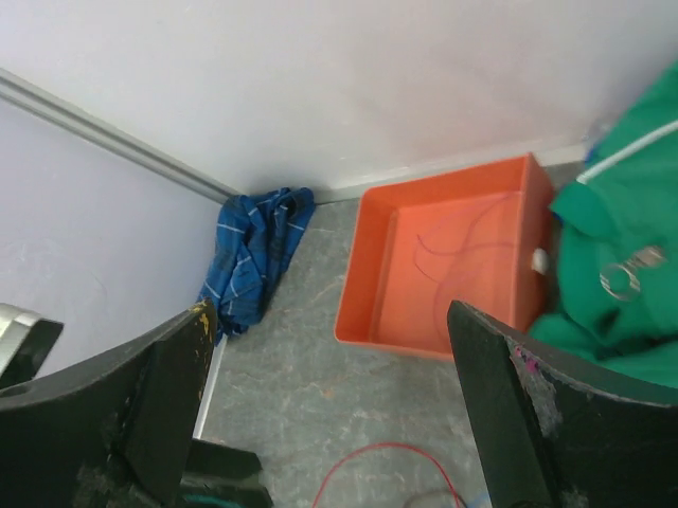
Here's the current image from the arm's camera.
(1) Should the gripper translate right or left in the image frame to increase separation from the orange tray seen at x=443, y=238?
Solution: left
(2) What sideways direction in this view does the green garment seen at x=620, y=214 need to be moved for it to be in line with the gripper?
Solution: left
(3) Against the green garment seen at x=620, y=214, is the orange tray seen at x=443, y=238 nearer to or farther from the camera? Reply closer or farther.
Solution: farther
